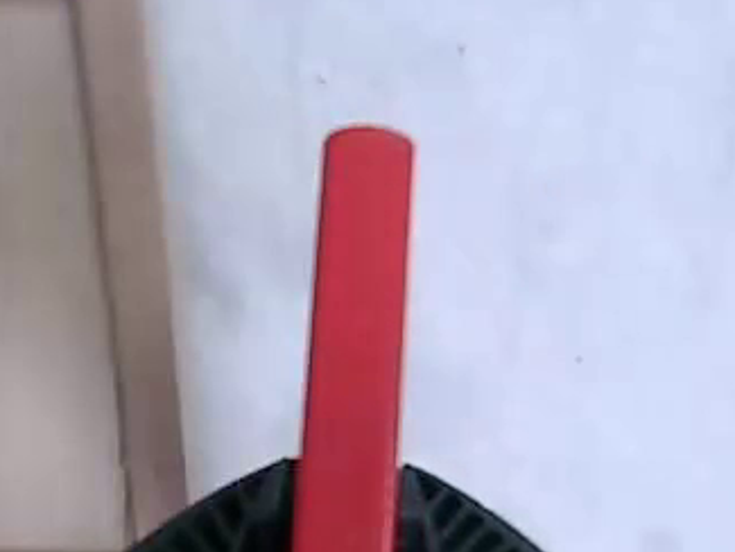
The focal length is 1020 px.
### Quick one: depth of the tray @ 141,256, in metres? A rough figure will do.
0.18

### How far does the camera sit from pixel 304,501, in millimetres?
109

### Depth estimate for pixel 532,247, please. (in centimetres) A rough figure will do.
18

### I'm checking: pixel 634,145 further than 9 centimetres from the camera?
yep

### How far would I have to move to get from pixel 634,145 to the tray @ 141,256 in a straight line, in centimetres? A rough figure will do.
9

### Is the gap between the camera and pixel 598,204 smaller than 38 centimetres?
yep

